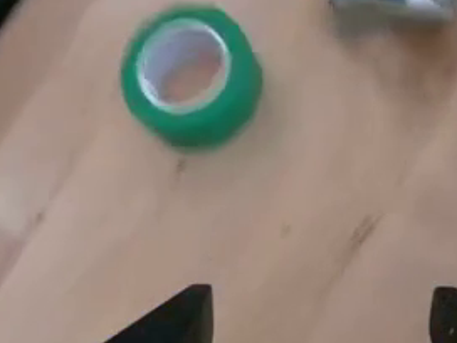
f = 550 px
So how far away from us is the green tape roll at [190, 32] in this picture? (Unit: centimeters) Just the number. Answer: 24.1
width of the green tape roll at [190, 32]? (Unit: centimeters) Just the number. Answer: 6.4
